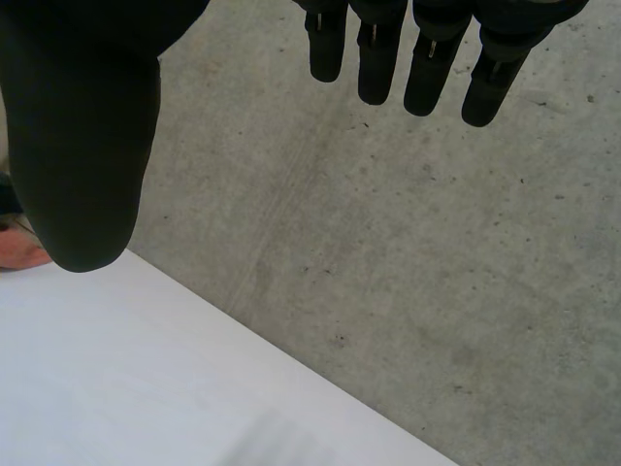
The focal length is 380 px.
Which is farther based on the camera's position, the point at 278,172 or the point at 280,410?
the point at 278,172

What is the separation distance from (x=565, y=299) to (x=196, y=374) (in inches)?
21.48

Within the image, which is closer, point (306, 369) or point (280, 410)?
point (280, 410)

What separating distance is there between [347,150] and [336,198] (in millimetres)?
86

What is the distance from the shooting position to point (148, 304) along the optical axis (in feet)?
2.003

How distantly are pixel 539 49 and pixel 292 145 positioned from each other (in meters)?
0.423

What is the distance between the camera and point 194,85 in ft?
2.495

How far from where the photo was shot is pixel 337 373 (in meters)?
0.669

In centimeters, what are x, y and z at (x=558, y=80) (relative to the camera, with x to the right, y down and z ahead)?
(38.4, -22.9, 57.9)

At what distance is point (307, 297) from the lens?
0.687 m

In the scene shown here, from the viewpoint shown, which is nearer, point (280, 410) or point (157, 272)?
point (280, 410)

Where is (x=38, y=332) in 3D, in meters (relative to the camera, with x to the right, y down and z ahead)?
(-0.302, 0.115, 0.425)

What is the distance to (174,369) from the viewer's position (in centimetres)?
48.0

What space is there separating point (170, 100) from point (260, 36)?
0.223m

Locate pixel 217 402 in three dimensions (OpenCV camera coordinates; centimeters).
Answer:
(-10.8, 20.9, 46.1)

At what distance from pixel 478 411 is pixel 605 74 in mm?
548

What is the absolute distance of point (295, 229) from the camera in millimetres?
696

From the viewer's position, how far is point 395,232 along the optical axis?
2.117 feet

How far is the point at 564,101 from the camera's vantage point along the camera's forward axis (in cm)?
57.6

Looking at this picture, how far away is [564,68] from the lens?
577mm

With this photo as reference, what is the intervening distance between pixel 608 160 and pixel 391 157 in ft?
1.038
